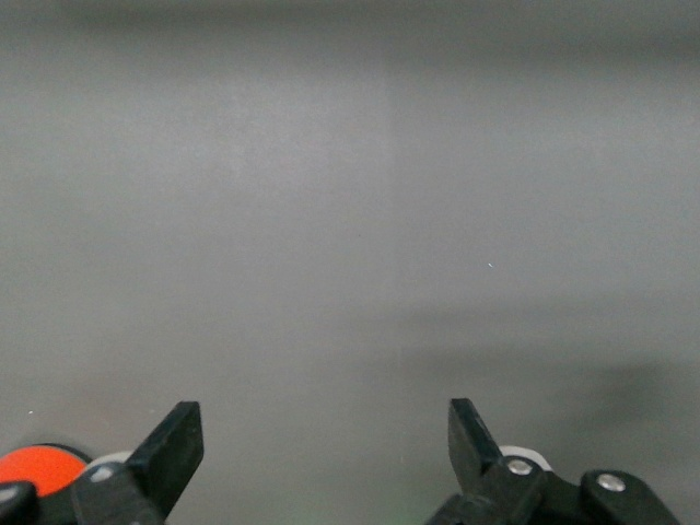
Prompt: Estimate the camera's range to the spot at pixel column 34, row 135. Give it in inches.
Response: Around 23in.

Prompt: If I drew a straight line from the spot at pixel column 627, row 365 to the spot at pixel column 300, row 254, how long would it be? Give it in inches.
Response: Around 20in.

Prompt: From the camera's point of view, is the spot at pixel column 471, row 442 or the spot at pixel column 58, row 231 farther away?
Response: The spot at pixel column 58, row 231.

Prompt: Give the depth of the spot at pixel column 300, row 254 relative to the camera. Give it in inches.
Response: Around 24in.

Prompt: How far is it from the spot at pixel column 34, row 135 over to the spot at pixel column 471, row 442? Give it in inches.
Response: Around 27in.

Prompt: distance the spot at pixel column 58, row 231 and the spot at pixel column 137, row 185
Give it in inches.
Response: Around 5in.

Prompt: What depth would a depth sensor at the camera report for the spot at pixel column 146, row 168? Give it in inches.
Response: Around 23in.

